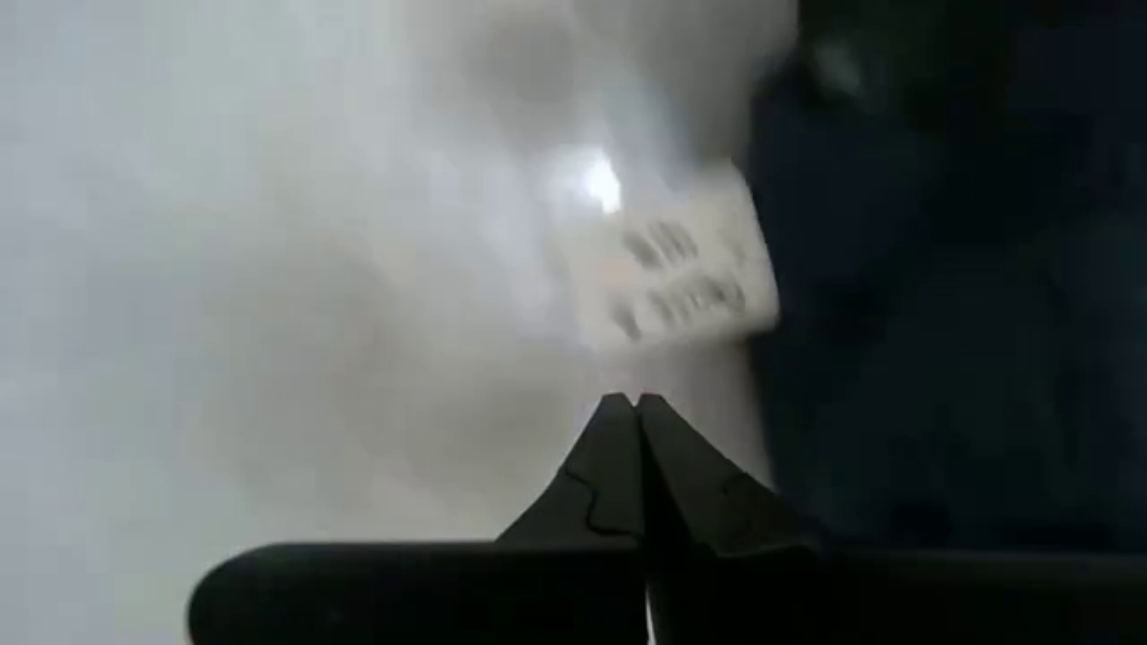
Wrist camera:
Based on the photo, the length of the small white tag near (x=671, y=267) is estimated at fifty-three millimetres.
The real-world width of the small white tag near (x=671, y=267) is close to thirty-seven millimetres.
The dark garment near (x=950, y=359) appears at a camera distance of one hundred forty-five millimetres.
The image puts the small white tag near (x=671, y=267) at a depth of one hundred fifty-two millimetres.
